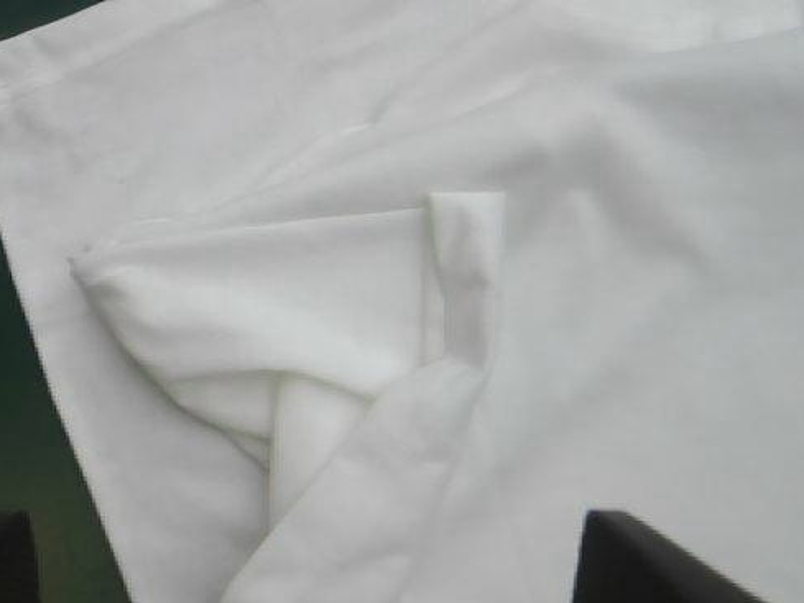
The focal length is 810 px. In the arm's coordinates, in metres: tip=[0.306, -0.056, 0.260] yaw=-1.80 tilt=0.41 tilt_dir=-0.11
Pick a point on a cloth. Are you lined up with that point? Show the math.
Cloth: pixel (472, 271)
Going straight down, the gripper lands at: (335, 459)
Gap right in the picture ~ 0.053 m
Gap up in the picture ~ 0.068 m
Picture right, in the arm's axes = (cos(yaw), sin(yaw)) = (cos(-1.80), sin(-1.80)) = (-0.227, -0.974)
Picture up, in the arm's axes = (-sin(yaw), cos(yaw)) = (0.974, -0.227)
Move = gap right * picture right + gap up * picture up = 0.053 * (-0.227, -0.974) + 0.068 * (0.974, -0.227) = (0.054, -0.067) m
New position = tip + move = (0.306, -0.056) + (0.054, -0.067) = (0.360, -0.123) m
Length of the move = sqrt(0.054**2 + (-0.067)**2) = 0.086 m
Lined up (within 0.02 m)? 0.086 >= 0.02, so no
